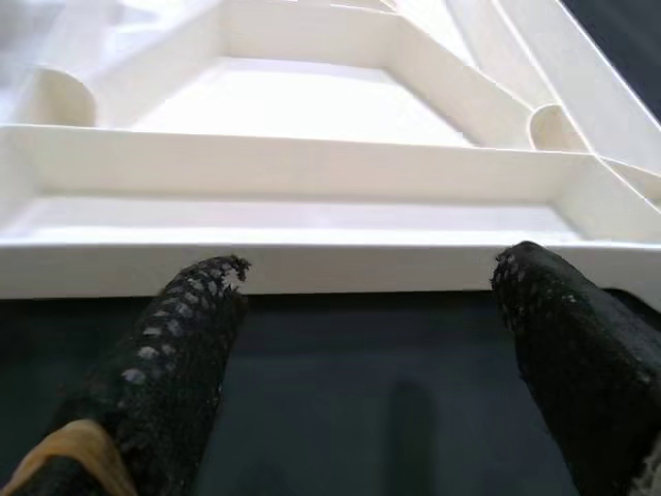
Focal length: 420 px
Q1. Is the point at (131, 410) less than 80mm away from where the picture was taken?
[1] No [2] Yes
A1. [2] Yes

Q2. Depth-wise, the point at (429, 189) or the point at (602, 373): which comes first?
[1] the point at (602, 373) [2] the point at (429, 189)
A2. [1] the point at (602, 373)

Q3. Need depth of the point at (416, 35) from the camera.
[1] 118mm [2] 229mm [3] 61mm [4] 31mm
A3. [2] 229mm

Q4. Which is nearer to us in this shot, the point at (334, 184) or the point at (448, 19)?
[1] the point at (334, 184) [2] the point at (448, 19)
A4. [1] the point at (334, 184)

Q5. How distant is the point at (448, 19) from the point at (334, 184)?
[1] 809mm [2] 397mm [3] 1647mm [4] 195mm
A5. [4] 195mm

